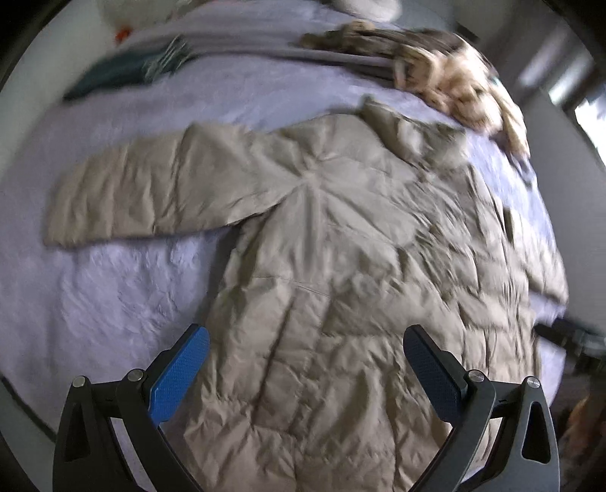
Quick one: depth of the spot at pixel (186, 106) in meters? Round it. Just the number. 0.31
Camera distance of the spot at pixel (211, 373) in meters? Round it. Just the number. 0.19
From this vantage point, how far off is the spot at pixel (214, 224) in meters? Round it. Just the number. 0.23
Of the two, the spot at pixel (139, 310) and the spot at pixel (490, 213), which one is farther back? spot at pixel (490, 213)
